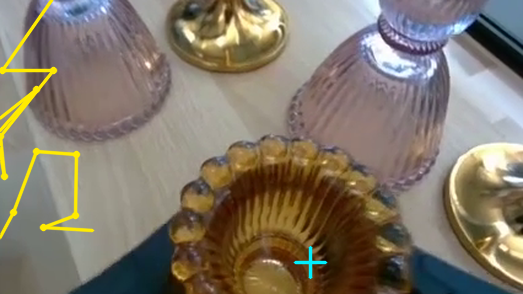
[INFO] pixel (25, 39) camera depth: 16.2 centimeters
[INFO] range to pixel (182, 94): 19.4 centimeters
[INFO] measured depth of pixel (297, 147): 7.3 centimeters
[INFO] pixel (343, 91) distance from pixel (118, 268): 11.6 centimeters
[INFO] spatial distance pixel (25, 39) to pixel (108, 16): 3.9 centimeters
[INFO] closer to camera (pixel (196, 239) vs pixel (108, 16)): pixel (196, 239)
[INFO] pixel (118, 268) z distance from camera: 6.7 centimeters
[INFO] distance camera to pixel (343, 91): 15.9 centimeters
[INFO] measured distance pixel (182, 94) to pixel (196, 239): 13.9 centimeters
